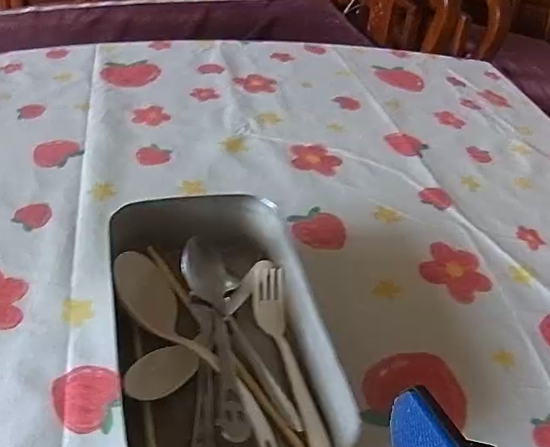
[request] Say the depth of the metal spoon at (210,268). Give it in millimetres.
[reply] 339
[request] What is the distance between the camera and the rectangular metal tin at (326,351)? Give it in millimetres.
[reply] 287
[request] How far would I have to move to get from the rectangular metal tin at (326,351) to the spot at pixel (240,138) in a straight line? Give it in millimetres.
[reply] 301
[request] The spot at pixel (212,368) vs the spot at pixel (547,56): is the first one farther from the camera? (yes/no)
[reply] no
[request] closest to cam between the beige fork at (272,305) and the spot at pixel (412,432)?
[reply] spot at pixel (412,432)
[request] What distance separates the spot at pixel (414,150) from the camera? Give it in millimetres.
[reply] 568
